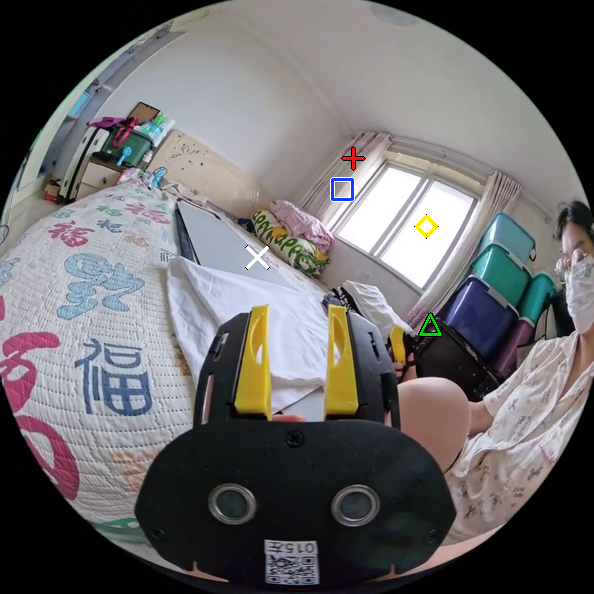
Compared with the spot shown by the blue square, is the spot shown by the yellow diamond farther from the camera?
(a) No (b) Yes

a

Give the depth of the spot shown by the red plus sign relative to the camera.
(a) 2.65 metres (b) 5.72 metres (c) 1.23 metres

a

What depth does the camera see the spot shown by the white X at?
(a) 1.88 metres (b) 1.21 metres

b

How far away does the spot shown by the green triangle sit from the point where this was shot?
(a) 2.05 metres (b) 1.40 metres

b

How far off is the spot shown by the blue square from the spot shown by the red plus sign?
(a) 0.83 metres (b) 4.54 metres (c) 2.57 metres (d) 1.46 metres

a

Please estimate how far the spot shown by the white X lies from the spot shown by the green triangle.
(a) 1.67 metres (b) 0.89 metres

a

